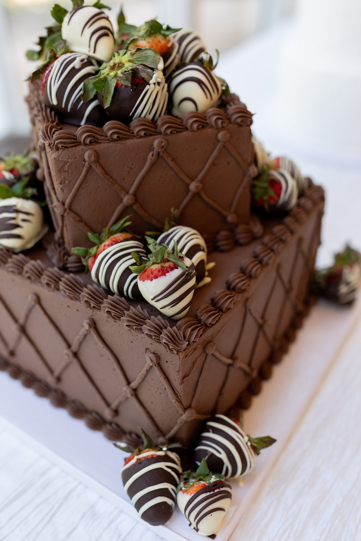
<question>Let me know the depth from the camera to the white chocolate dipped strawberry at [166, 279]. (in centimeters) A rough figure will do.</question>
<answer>42 cm</answer>
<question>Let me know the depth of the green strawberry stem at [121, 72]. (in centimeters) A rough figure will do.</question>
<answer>44 cm</answer>
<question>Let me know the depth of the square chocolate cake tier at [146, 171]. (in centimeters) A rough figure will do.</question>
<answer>46 cm</answer>
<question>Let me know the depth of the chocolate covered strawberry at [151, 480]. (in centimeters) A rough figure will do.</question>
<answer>45 cm</answer>
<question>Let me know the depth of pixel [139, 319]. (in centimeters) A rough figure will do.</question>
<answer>43 cm</answer>
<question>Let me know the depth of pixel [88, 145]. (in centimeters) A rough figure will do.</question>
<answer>44 cm</answer>
